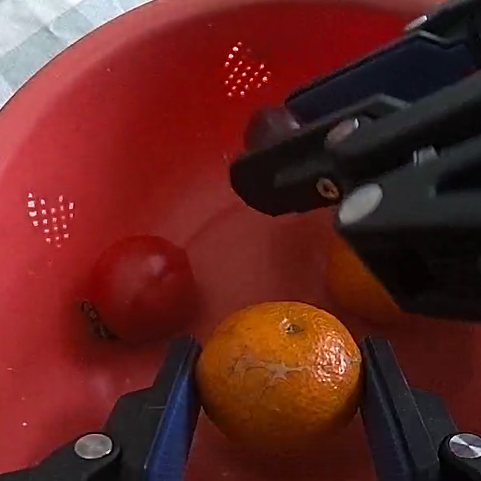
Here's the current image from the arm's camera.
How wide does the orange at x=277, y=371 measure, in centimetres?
3.6 centimetres or so.

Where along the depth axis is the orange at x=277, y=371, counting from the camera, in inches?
Approximately 3.9 inches.

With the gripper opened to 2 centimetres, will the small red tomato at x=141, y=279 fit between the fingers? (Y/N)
N

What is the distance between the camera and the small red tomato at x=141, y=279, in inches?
5.5 inches.

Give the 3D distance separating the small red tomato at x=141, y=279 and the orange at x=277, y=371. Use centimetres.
Somewhere around 5.7 centimetres.

